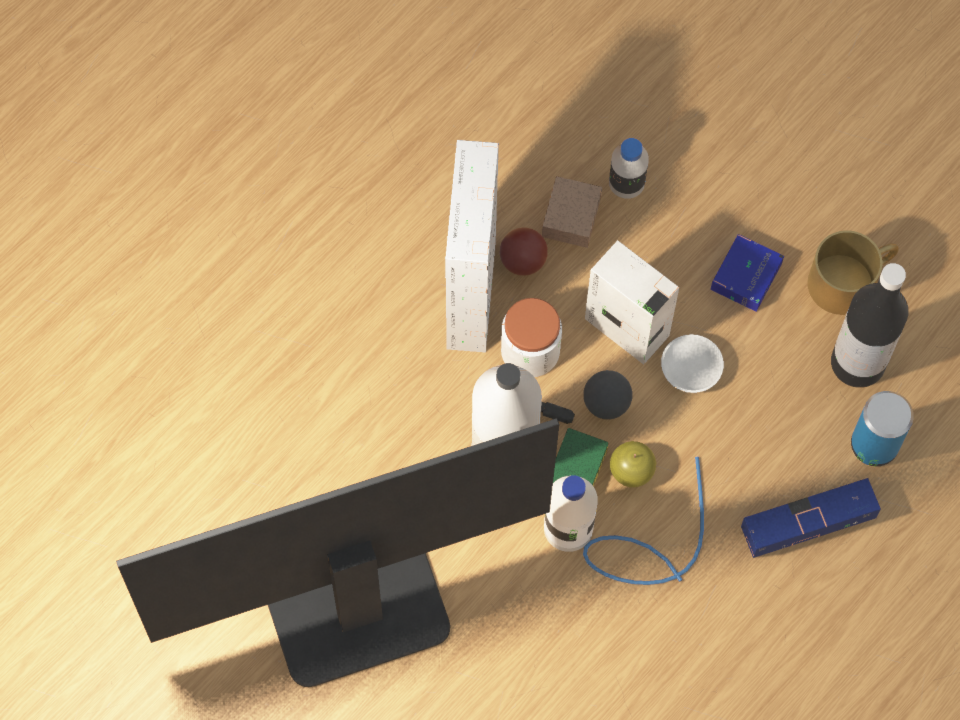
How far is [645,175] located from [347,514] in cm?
80.9

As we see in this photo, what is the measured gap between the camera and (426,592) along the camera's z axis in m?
3.295

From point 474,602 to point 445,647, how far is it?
0.072 m

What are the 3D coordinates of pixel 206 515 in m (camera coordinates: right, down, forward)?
(-0.366, 0.208, 3.342)

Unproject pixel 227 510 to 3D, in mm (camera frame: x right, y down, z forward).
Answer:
(-339, 202, 3345)

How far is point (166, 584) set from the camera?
9.625 ft

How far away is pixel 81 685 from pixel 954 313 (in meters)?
1.292

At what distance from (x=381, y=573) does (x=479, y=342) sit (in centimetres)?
34.6

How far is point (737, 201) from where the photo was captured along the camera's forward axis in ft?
11.548

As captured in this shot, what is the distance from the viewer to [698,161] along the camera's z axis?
11.622 ft

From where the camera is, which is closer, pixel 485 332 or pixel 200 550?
pixel 200 550

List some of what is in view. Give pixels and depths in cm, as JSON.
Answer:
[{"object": "jar", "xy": [532, 336], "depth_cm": 333.0}]

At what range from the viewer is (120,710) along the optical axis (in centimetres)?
324.3

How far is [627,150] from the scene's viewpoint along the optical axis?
3.427 metres

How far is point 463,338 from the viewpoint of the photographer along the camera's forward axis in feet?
11.124

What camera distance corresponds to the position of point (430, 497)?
297.1 cm

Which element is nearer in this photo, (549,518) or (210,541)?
(210,541)

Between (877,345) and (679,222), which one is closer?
(877,345)
